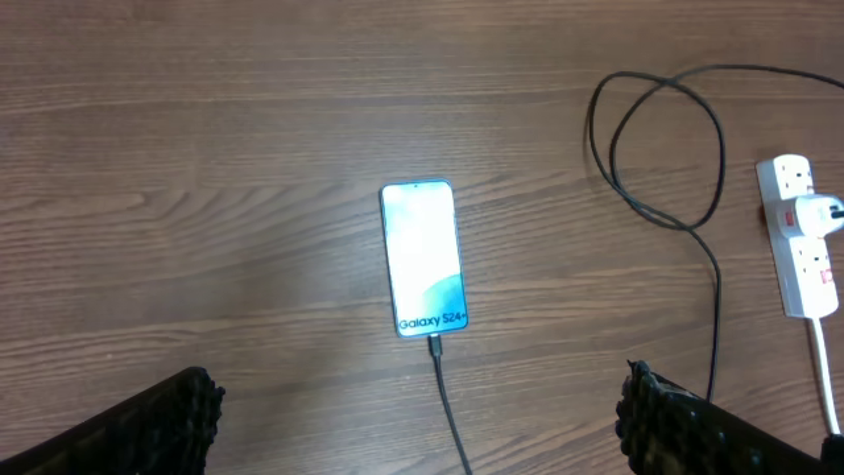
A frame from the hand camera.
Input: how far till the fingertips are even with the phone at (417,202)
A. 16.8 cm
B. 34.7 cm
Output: B. 34.7 cm
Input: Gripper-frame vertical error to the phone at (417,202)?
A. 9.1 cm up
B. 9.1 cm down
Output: B. 9.1 cm down
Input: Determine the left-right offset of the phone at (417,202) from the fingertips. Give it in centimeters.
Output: 0.6 cm left
